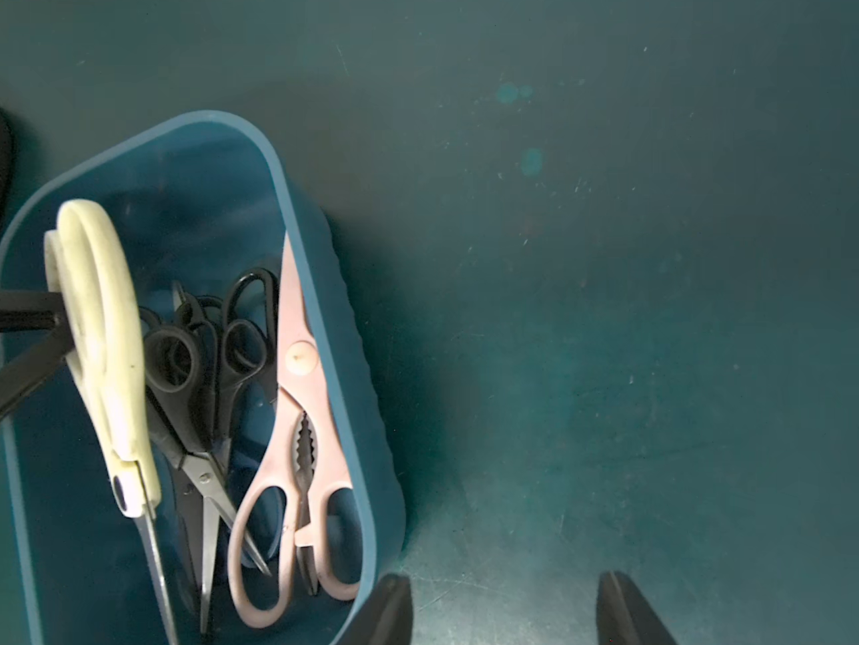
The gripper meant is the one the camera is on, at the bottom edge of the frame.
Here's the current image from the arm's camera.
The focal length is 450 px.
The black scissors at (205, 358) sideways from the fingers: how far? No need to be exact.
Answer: 0.15 m to the left.
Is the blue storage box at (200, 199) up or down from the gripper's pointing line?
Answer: Up.
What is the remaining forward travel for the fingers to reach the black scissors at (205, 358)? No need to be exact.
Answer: 0.15 m.
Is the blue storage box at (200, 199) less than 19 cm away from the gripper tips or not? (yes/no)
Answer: No.
